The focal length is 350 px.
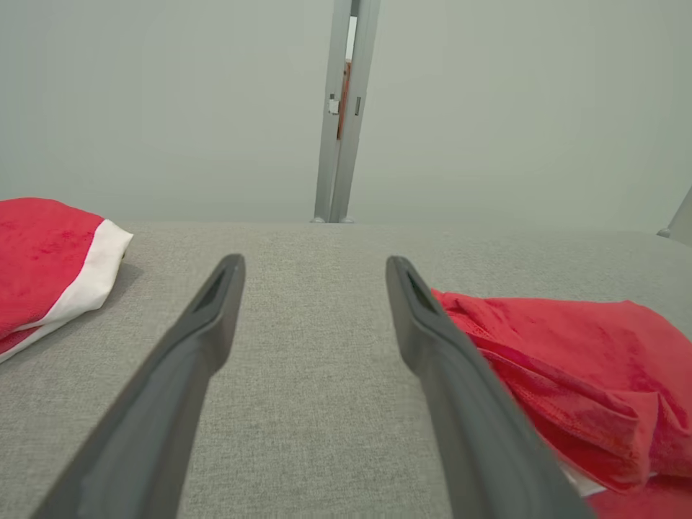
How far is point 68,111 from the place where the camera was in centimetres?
56.2

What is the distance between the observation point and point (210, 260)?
1.130 ft

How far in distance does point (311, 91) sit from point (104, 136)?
0.401 meters

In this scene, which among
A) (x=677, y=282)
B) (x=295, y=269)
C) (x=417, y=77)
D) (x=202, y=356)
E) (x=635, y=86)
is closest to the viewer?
(x=202, y=356)

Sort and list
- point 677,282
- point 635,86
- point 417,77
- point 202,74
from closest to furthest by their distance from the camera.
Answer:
point 677,282, point 202,74, point 417,77, point 635,86

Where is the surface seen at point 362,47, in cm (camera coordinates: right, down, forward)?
(3.2, -39.3, 63.9)

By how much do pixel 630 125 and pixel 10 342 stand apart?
3.793ft

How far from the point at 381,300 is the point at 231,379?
5.96 inches

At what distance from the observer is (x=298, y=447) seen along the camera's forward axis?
204 mm

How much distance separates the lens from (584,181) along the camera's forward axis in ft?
2.980

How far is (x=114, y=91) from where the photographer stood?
1.862 ft

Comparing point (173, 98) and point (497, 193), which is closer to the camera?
point (173, 98)

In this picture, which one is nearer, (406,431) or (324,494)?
(324,494)

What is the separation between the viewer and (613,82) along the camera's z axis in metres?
0.789

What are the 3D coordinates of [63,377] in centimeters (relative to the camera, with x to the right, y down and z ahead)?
(-18.6, 7.9, 21.1)

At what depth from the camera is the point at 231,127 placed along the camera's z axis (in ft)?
2.129

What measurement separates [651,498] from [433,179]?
689 mm

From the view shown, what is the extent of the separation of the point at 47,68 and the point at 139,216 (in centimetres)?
30.3

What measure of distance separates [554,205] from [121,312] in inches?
38.53

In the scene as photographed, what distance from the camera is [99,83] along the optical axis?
0.555 m

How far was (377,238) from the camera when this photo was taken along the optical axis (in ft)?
1.466

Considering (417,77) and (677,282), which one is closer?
(677,282)

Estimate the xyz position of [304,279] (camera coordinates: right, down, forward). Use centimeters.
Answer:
(-4.0, 1.9, 34.0)
